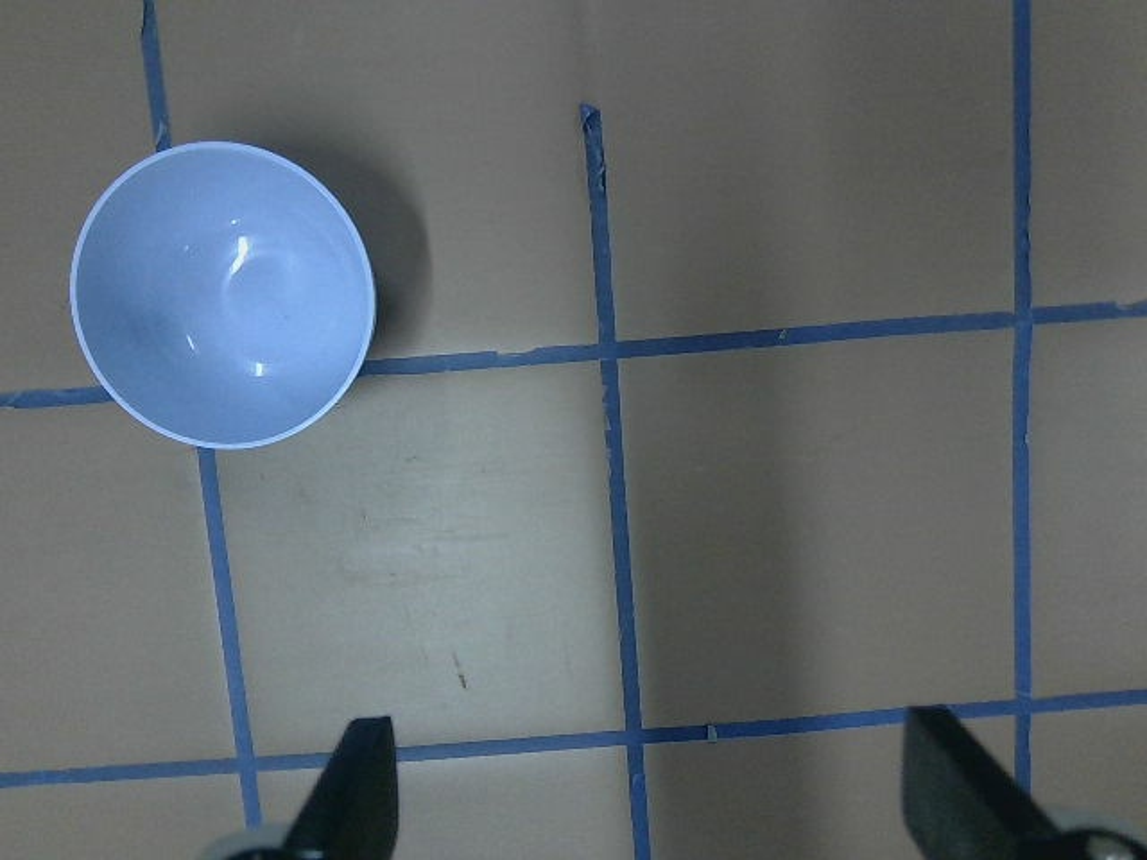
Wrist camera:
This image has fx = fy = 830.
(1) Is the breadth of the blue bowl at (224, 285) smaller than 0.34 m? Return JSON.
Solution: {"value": true}
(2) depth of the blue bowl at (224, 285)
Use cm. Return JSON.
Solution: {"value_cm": 46.9}
